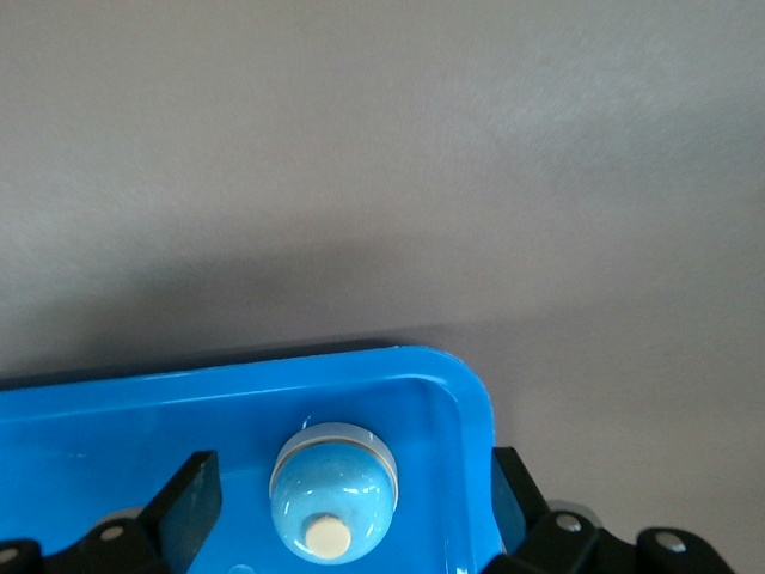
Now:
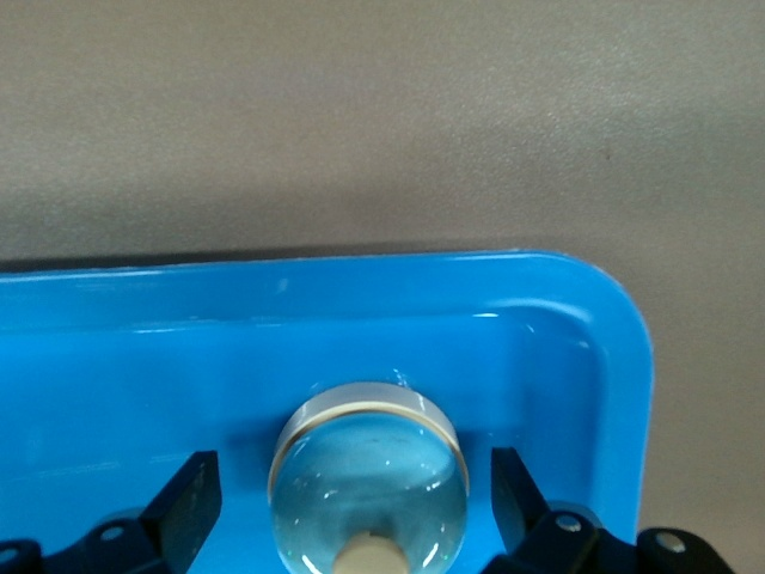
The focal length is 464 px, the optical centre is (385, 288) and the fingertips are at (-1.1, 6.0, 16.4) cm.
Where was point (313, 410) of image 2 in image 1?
[298, 440]
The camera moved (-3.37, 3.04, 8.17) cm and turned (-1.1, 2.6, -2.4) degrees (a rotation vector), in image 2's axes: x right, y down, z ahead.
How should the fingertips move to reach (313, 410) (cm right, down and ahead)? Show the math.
In image 1: (298, 440)
Lens distortion: small
Without the rotation = (298, 440) rotated by (1.1, -2.6, 2.4) degrees = (270, 427)
Shift in x = 270 - 313 = -43 px
Pixels from centre = 270 - 385 = -115 px
Depth = (focal length * move right - pixels from centre * move ahead) / shift = (464 * (-3.37) - (-115) * 8.17) / (-43) = (-1563.68 - (-939.55)) / (-43) = -624.13 / (-43) = 14.5 cm
Right of the camera = (x - centre x) * depth / focal length = (313 - 385) * 14.5 / 464 = -2.2 cm
Down from the camera = (y - centre y) * depth / focal length = (410 - 288) * 14.5 / 464 = 3.8 cm
Offset = (right, down, depth) - fingertips = (-2.2, 3.8, 14.5) - (-1.1, 6.0, 16.4) = (-1.1, -2.2, -1.9) cm
Between the fingers? no
